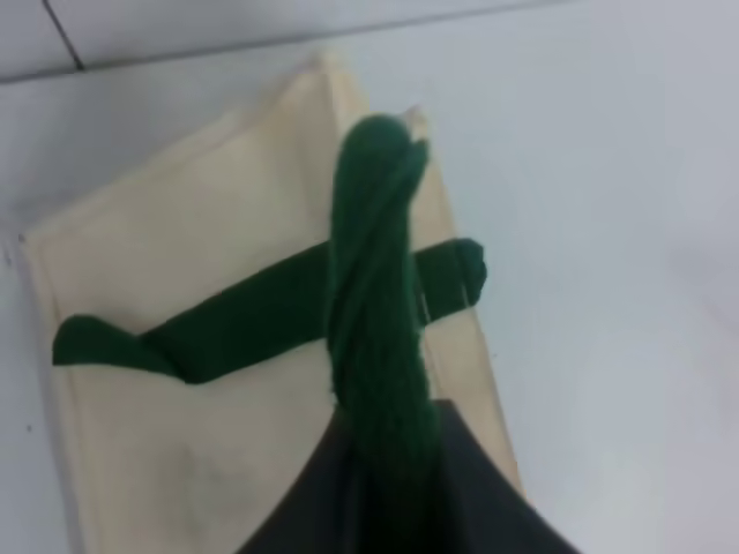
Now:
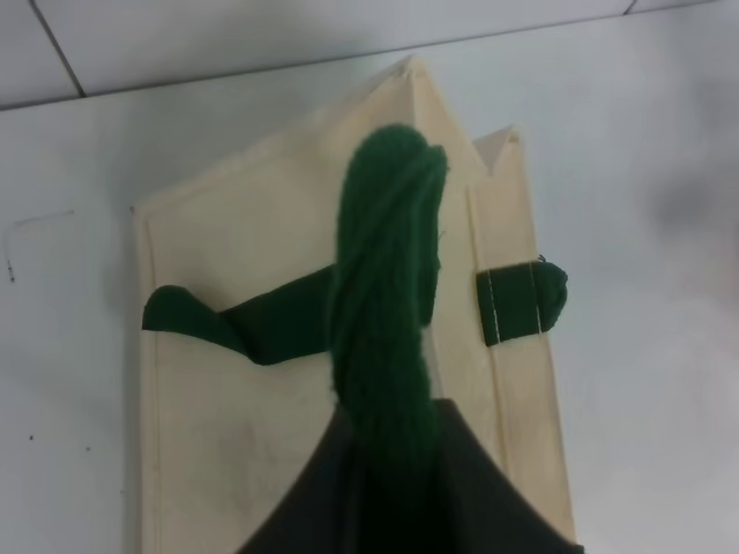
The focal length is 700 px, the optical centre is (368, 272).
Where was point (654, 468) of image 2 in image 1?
[680, 463]
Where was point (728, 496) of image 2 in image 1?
out of view
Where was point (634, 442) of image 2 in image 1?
[660, 436]
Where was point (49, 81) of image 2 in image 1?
[45, 46]
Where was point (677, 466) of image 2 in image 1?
[704, 462]
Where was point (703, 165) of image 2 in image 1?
out of view
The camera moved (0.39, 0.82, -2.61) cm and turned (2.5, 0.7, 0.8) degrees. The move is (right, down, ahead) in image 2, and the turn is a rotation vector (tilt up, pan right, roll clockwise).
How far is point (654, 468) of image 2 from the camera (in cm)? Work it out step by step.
In image 1: (680, 463)
Lens distortion: small
Without the rotation = (680, 463) rotated by (-2.5, -0.7, -0.8) degrees = (677, 491)
Shift in x = 677 − 654 = 23 px
Pixels from centre = 677 − 368 = 309 px
Depth = (focal length × move right − pixels from centre × move ahead) ÷ shift = (700 × 0.39 − 309 × (-2.61)) ÷ 23 = (273 − (-806.49)) ÷ 23 = 1079.49 ÷ 23 = 46.9 cm
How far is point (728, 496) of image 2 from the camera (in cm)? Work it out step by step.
In image 1: out of view, so can't triangulate
Estimated depth ≈ 47.9 cm
